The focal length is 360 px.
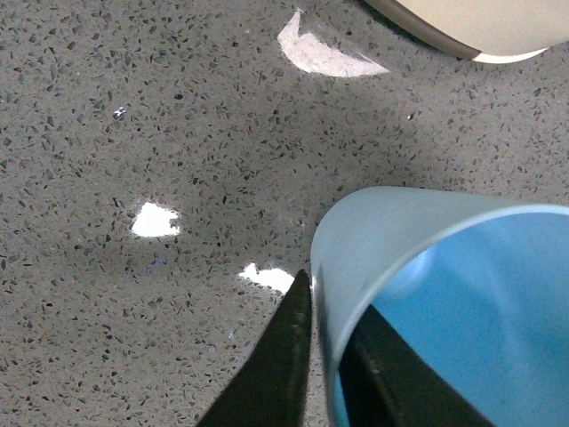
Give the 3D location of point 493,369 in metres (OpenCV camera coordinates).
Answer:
(0.068, 0.049, 0.114)

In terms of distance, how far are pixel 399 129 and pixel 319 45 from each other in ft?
0.157

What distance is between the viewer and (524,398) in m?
0.103

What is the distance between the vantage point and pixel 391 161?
15.2 centimetres

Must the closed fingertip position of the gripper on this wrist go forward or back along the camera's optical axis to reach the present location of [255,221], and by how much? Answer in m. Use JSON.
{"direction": "forward", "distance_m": 0.042}

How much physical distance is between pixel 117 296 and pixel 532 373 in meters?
0.143

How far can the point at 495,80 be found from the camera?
0.519 ft

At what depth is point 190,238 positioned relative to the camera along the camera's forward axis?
0.455 feet

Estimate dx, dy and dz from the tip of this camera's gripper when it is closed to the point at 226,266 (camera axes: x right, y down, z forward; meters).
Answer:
(-0.034, 0.001, 0.042)

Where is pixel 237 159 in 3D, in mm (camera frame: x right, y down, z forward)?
(-18, -23, 138)

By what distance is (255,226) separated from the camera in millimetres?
144

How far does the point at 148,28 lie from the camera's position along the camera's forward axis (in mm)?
124

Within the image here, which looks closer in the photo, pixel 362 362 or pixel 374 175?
pixel 362 362

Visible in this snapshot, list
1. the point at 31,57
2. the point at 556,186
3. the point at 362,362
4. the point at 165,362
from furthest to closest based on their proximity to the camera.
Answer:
the point at 556,186
the point at 165,362
the point at 31,57
the point at 362,362

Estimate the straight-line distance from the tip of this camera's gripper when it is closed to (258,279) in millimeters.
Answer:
51

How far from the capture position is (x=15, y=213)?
0.406 feet

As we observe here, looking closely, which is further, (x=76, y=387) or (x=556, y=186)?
(x=556, y=186)

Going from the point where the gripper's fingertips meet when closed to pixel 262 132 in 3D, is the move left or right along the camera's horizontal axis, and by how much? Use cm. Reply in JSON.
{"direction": "left", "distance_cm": 1.9}

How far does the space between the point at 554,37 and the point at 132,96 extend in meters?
0.146

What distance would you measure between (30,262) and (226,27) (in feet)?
0.366

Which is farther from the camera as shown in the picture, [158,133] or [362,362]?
[158,133]

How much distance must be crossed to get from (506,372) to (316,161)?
0.321ft

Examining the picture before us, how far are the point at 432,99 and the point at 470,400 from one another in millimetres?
117

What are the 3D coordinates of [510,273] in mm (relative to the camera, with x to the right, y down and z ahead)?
(75, 18, 116)

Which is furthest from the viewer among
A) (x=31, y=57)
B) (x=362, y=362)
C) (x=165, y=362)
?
(x=165, y=362)

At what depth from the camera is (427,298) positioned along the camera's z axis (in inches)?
5.78

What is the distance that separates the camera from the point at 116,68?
124 millimetres
